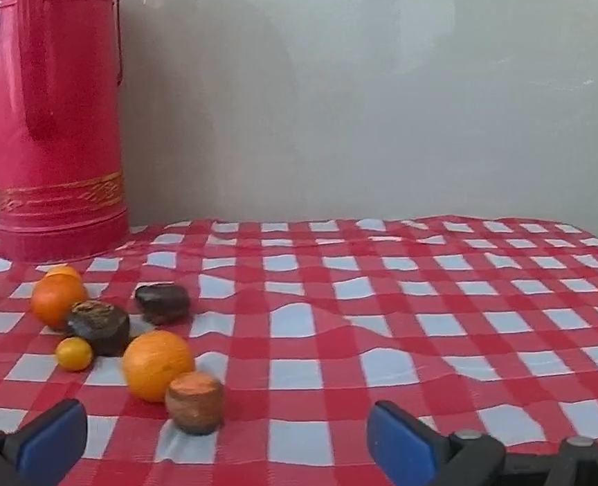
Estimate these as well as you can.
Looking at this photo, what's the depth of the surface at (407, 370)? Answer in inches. 11.6
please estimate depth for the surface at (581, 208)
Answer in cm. 65.8
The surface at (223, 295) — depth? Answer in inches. 15.6
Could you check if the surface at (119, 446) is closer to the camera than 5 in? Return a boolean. False
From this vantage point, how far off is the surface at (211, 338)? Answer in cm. 33.3
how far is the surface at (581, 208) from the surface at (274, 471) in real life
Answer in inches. 24.8
